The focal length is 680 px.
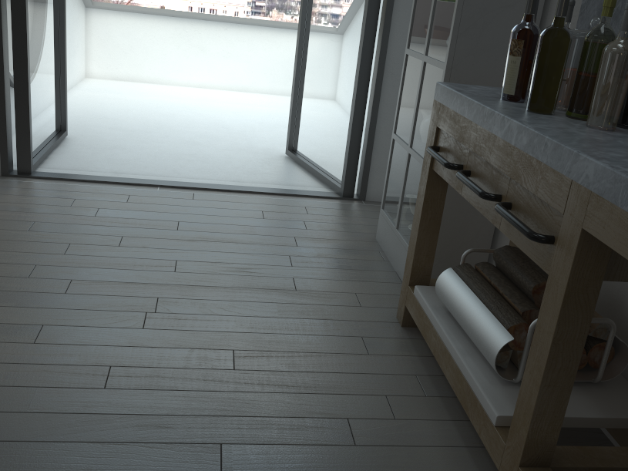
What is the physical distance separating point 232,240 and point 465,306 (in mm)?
1544

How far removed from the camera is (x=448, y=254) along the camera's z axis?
307 centimetres

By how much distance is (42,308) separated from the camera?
2551 mm

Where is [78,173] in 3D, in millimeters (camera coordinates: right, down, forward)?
(-1451, -379, 4193)

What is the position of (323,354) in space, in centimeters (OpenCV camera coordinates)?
(3, 43, 247)

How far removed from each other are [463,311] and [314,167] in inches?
107

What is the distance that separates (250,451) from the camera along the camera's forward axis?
6.30 ft

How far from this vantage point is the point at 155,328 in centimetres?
251

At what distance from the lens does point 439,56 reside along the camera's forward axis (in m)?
18.4

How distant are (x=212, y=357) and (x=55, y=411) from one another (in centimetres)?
56

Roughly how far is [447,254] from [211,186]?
1715mm

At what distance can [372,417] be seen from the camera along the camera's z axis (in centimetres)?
214

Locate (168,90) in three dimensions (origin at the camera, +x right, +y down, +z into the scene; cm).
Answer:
(-158, -157, 739)

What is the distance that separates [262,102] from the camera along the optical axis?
7.37m

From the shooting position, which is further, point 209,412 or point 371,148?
point 371,148

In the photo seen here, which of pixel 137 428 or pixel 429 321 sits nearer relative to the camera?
pixel 137 428

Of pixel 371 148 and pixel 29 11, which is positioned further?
pixel 29 11

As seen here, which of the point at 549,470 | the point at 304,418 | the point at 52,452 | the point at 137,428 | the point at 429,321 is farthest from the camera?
the point at 429,321

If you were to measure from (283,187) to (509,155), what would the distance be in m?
2.66

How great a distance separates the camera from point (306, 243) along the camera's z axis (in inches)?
138

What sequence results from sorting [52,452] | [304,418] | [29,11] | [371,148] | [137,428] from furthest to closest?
[29,11]
[371,148]
[304,418]
[137,428]
[52,452]

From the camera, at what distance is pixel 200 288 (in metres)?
2.87

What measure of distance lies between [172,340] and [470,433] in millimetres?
1071
